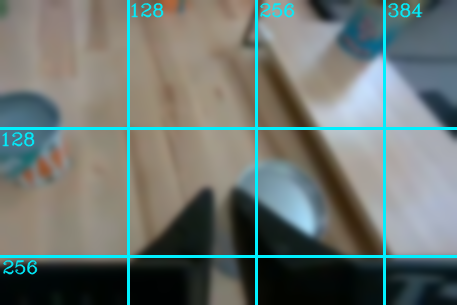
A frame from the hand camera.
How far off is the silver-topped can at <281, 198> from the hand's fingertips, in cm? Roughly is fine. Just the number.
9
